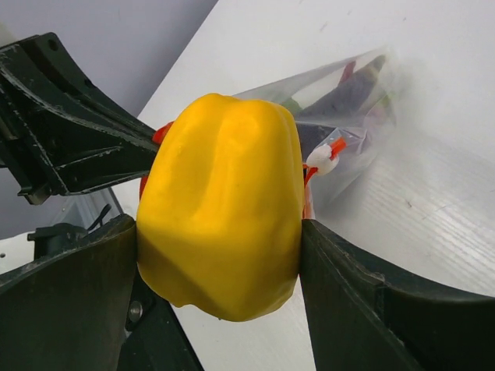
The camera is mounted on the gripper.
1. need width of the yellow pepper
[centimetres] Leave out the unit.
6.2
